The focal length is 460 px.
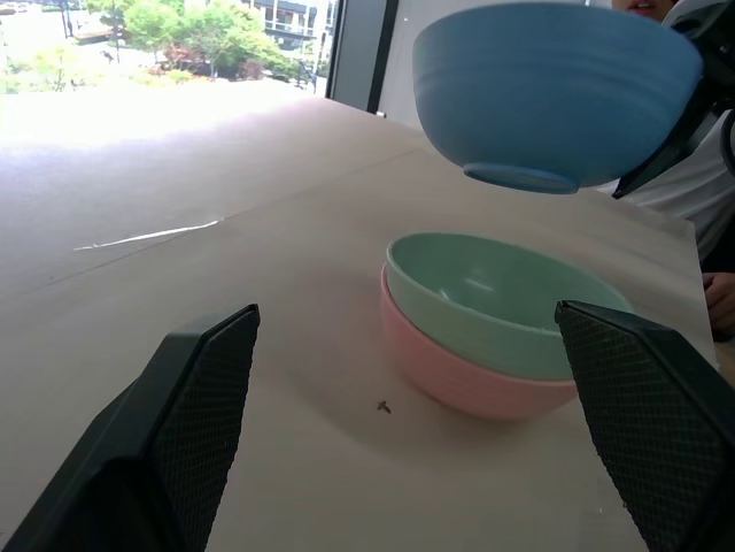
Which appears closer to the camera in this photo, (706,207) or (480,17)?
(480,17)

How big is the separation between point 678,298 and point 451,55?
1.235 feet

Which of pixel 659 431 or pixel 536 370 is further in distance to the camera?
pixel 536 370

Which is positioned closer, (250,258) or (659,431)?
(659,431)

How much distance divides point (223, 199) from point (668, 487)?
40.6cm

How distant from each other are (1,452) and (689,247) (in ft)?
2.306

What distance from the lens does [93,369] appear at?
228 millimetres

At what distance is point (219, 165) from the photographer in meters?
0.487

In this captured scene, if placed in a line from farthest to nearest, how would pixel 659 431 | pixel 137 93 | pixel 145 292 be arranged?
pixel 137 93, pixel 145 292, pixel 659 431

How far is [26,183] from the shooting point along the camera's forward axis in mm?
374

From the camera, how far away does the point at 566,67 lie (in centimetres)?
18.6

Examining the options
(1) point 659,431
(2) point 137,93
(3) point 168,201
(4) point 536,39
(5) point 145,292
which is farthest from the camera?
(2) point 137,93

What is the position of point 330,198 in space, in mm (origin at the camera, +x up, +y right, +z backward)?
(79, -39, -465)

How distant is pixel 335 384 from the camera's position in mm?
249

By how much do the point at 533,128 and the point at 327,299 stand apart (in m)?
0.171

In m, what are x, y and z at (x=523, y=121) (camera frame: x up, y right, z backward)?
(0.070, 0.070, -0.205)

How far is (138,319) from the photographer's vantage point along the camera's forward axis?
0.873 feet

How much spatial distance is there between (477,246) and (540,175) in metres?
0.076

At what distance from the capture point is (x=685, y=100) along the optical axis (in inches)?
8.38

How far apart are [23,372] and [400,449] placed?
188mm

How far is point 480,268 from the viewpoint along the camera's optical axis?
296 mm

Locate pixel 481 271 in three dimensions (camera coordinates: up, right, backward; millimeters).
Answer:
(2, 74, -297)

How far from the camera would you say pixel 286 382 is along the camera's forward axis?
9.62 inches
